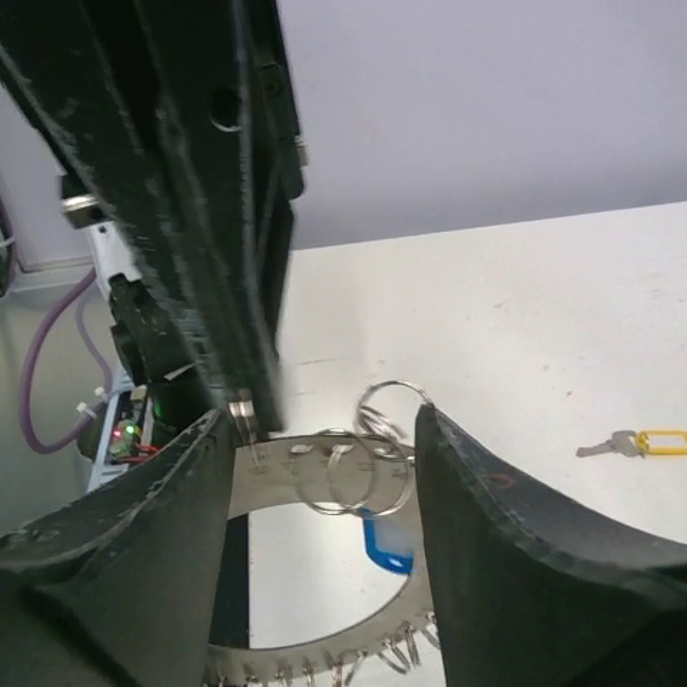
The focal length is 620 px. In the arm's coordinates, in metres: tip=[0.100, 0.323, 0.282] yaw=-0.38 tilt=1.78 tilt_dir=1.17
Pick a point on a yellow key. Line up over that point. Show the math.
Yellow key: at (663, 442)
Going straight down, the gripper lands at: (332, 477)
Error right in the image ≈ 0.230 m
Error up in the image ≈ 0.218 m
Image right, in the arm's axes = (cos(yaw), sin(yaw)) = (cos(-0.38), sin(-0.38)) = (0.929, -0.371)
Image up, in the arm's axes = (-sin(yaw), cos(yaw)) = (0.371, 0.929)
Move = error right * image right + error up * image up = 0.230 * (0.929, -0.371) + 0.218 * (0.371, 0.929) = (0.295, 0.117) m
Goal = tip + move = (0.100, 0.323) + (0.295, 0.117) = (0.395, 0.440) m
Distance to move = sqrt(0.295^2 + 0.117^2) = 0.317 m
Lined up before the move (within 0.02 m)? 0.317 >= 0.02, so no
